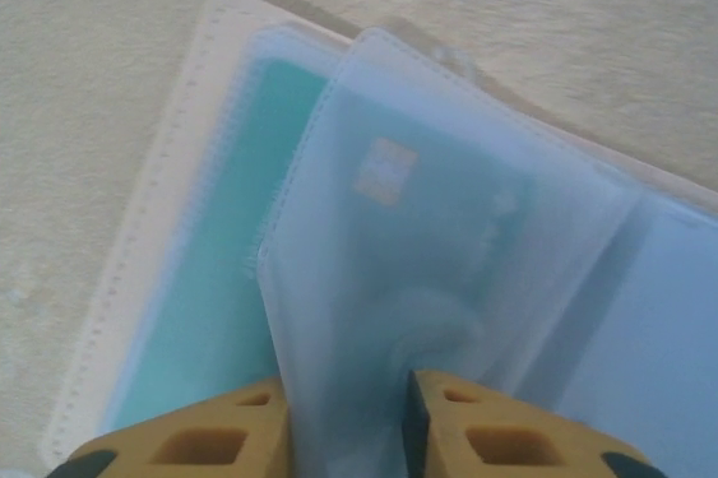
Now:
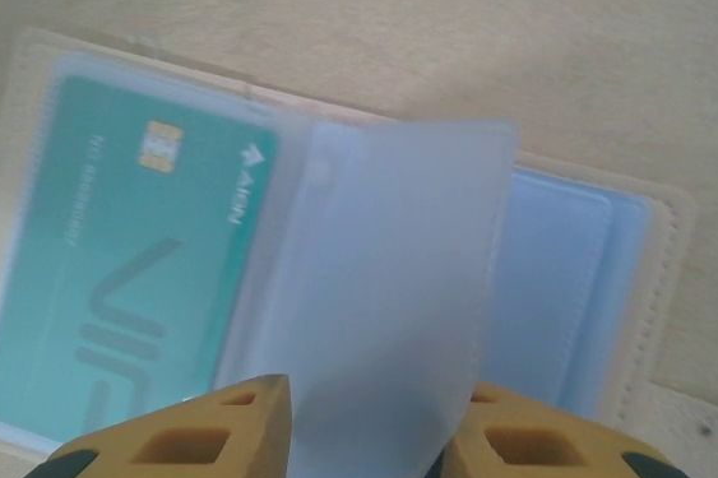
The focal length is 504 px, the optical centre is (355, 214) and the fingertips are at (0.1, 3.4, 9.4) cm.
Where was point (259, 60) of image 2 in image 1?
[616, 116]
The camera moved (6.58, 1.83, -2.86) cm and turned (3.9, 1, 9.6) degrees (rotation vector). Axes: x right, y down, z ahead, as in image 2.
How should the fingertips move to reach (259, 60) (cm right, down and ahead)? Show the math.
In image 1: (616, 116)
Lens distortion: small
Without the rotation = (616, 116) rotated by (-3.9, -1, -9.6) degrees = (585, 111)
Shift in x = 585 - 259 = 326 px
Pixels from centre = 585 - 355 = 230 px
Depth = (focal length × move right - pixels from centre × move ahead) / shift = (504 × 6.58 - 230 × (-2.86)) / 326 = (3316.32 - (-657.8)) / 326 = 3974.12 / 326 = 12.2 cm
Right of the camera = (x - centre x) × depth / focal length = (259 - 355) × 12.2 / 504 = -2.3 cm
Down from the camera = (y - centre y) × depth / focal length = (60 - 214) × 12.2 / 504 = -3.7 cm
Offset = (right, down, depth) - fingertips = (-2.3, -3.7, 12.2) - (0.1, 3.4, 9.4) = (-2.4, -7.1, 2.8) cm
Between the fingers? no
